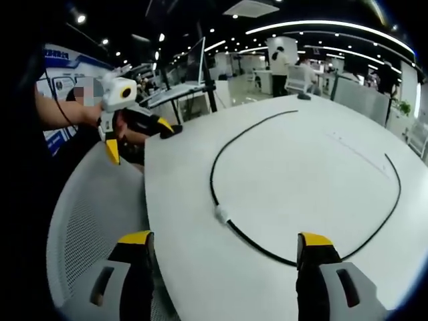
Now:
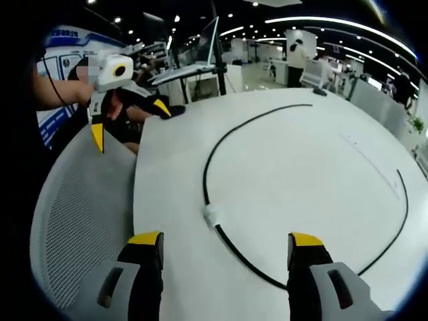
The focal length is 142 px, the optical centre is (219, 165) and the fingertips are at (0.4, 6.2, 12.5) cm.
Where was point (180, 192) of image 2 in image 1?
[191, 199]
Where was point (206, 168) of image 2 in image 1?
[212, 176]
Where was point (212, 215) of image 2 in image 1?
[223, 212]
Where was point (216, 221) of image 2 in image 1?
[227, 217]
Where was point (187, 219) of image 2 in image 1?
[201, 219]
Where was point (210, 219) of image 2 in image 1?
[222, 216]
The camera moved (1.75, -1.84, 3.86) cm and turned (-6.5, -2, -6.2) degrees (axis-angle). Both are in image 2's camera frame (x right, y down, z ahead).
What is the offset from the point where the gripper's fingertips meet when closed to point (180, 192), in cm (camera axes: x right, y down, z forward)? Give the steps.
In image 1: (191, 199)
Lens distortion: small
With the camera's turn undone = (191, 199) rotated by (6.5, 2, 6.2) degrees = (194, 179)
Disparity in x = 194 - 180 = 14 px
Pixels from centre = 194 - 219 = -25 px
Depth = (focal length × move right - pixels from centre × move ahead) / disparity = (142 × 1.75 - (-25) × 3.86) / 14 = (248.5 - (-96.5)) / 14 = 345 / 14 = 24.6 cm
Right of the camera ≈ -7.0 cm
Down from the camera ≈ 4.9 cm
From the fingertips = (right, down, depth) - fingertips = (-7.0, 4.9, 24.6) - (0.4, 6.2, 12.5) = (-7.4, -1.3, 12.1) cm
Is that point where the fingertips would close? no
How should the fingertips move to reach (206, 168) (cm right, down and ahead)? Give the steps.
In image 1: (212, 176)
Lens distortion: too large to triangulate
Depth ≈ 26.4 cm
Right of the camera = (x - centre x) × depth / focal length = (206 - 219) × 26.4 / 142 = -2.4 cm
Down from the camera = (y - centre y) × depth / focal length = (168 - 165) × 26.4 / 142 = 0.6 cm
From the fingertips = (right, down, depth) - fingertips = (-2.4, 0.6, 26.4) - (0.4, 6.2, 12.5) = (-2.8, -5.6, 13.9) cm
Is that point where the fingertips would close? no
